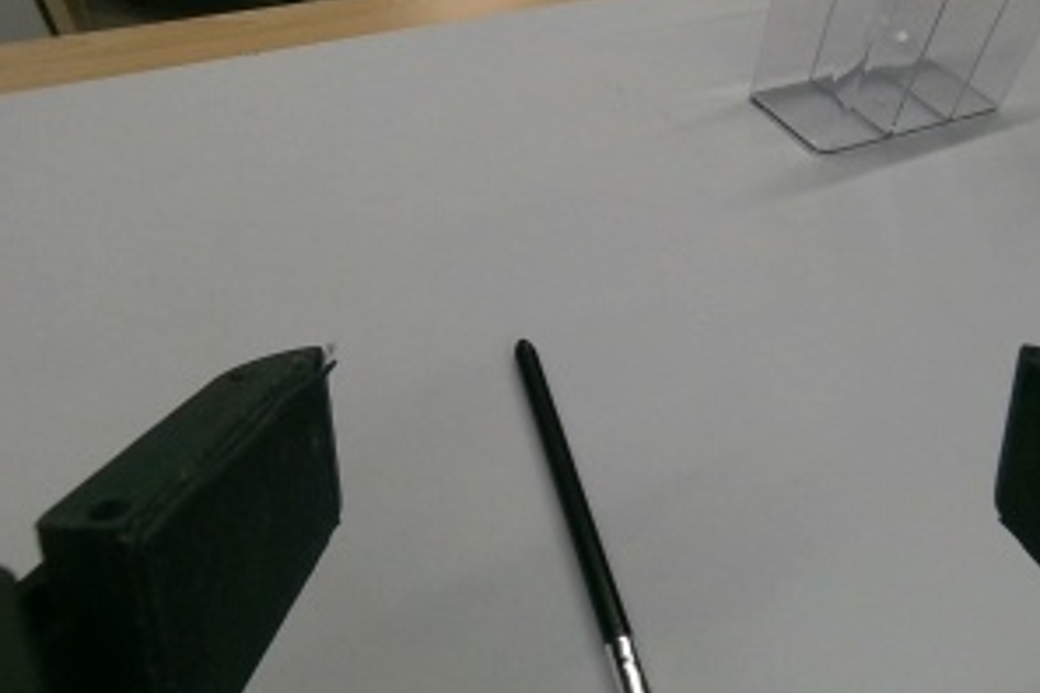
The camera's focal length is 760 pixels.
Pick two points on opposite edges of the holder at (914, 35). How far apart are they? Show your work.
Real size ≈ 13.0 cm
Edge pixels: (765, 35), (1034, 35)
Apparent size = 1034 − 765 = 269 px
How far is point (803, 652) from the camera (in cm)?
18.9
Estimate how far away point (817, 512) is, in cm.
21.8
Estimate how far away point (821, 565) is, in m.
0.206
